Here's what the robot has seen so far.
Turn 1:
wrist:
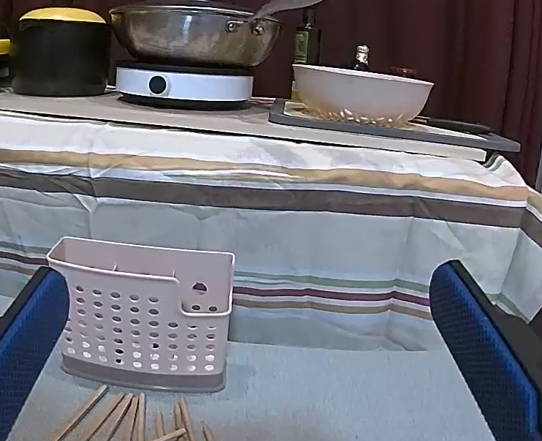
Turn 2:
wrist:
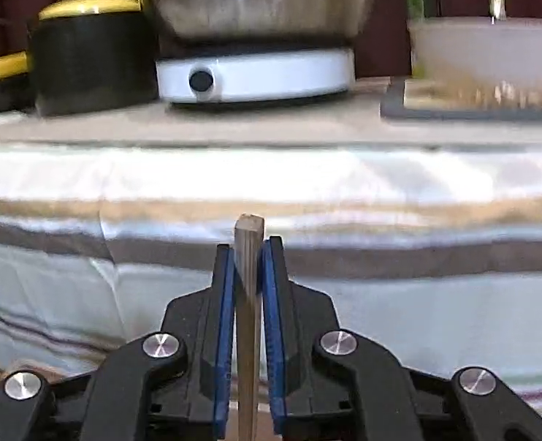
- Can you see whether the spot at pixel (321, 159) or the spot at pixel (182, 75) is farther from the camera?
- The spot at pixel (182, 75)
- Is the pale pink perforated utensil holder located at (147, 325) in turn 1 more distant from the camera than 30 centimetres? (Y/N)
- Y
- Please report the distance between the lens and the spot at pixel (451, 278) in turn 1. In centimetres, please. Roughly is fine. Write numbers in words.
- Eleven centimetres
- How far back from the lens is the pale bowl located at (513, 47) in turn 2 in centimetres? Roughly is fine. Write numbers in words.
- Thirty-one centimetres
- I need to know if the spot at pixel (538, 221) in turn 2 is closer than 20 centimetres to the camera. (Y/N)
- N
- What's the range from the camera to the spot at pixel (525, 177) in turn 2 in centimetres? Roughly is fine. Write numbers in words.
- Thirty centimetres
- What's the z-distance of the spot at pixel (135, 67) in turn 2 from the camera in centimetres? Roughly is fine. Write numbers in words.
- Sixty centimetres
